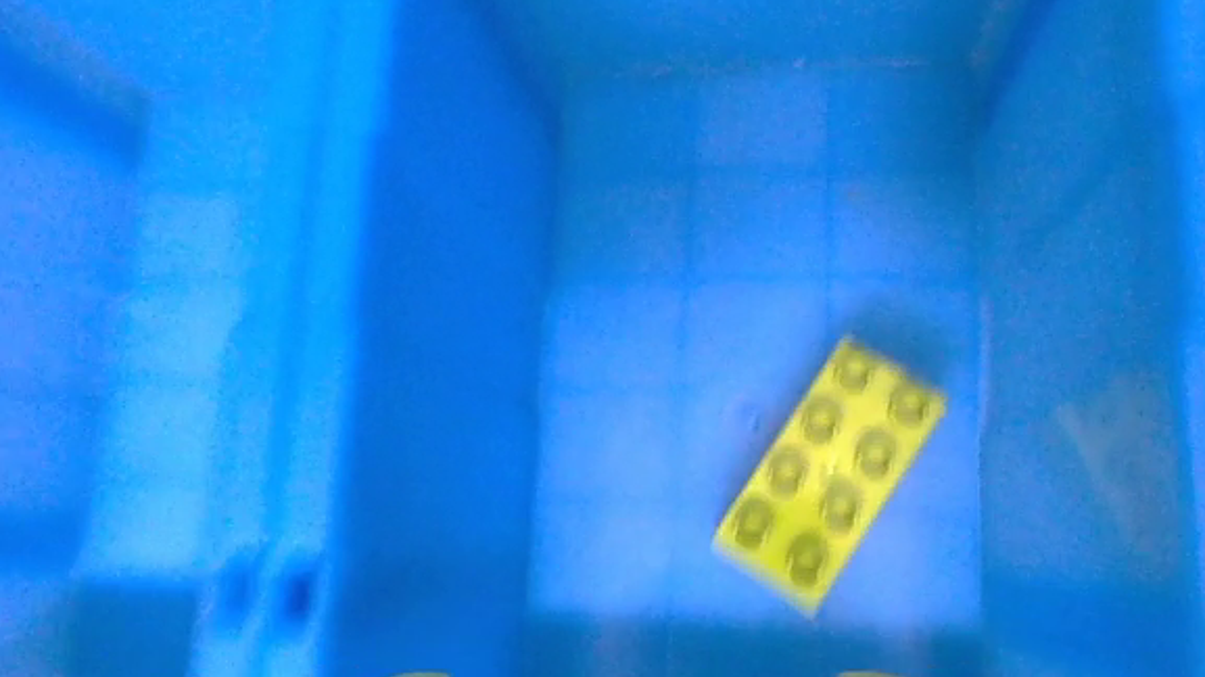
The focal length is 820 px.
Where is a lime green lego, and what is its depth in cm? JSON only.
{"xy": [851, 441], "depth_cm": 21.0}
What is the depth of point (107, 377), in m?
0.270
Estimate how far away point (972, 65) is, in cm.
23.1
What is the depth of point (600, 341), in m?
0.245
